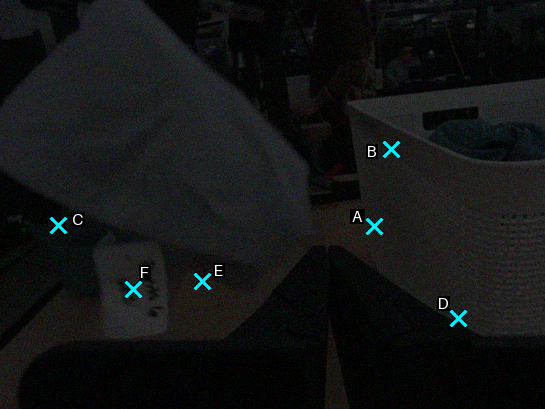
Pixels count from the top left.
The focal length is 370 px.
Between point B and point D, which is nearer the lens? Point D
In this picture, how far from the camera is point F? 19.8 cm
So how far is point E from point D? 38.4 cm
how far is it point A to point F 32.2 cm
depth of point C 48.2 cm
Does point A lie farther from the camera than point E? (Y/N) N
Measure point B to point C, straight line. 41.4 cm
